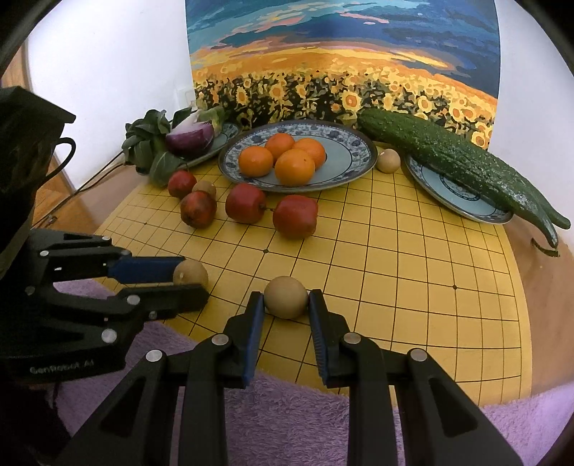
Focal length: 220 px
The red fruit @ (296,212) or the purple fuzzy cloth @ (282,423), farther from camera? The red fruit, by depth.
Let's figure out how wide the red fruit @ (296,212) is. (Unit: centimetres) My estimate is 3.0 cm.
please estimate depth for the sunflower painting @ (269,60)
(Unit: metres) The depth is 0.242 m.
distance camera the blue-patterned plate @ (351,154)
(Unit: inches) 9.0 in or so.
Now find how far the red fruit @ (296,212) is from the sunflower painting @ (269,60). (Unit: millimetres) About 264 mm apart.
